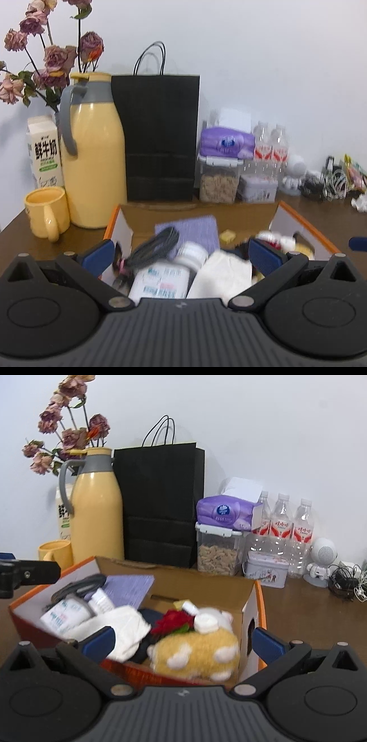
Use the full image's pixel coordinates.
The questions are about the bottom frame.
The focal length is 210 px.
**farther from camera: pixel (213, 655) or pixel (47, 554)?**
pixel (47, 554)

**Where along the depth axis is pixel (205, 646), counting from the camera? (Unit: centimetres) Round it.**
21

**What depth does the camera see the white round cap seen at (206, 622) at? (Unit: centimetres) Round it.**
23

